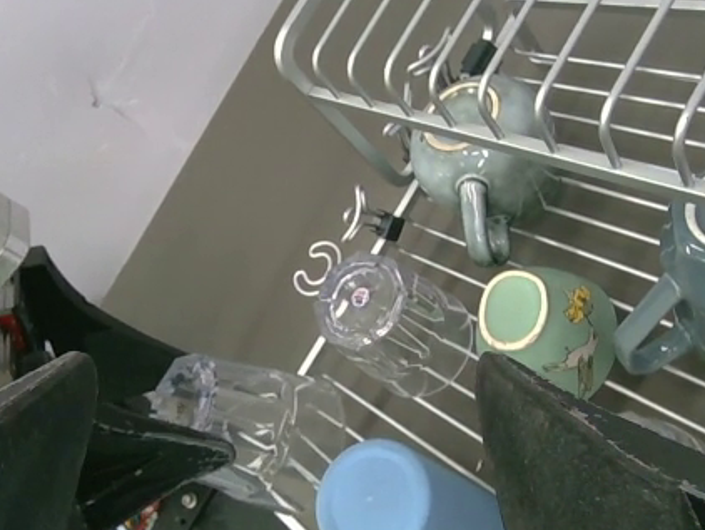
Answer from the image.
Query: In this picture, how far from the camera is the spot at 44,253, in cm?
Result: 32.4 cm.
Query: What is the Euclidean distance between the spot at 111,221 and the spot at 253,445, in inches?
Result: Around 24.4 in.
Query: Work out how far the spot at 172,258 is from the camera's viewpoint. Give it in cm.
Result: 77.2 cm.
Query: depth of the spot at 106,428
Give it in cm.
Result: The depth is 27.5 cm.
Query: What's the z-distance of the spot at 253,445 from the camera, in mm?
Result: Its depth is about 341 mm.
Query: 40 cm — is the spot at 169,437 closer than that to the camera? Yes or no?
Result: yes
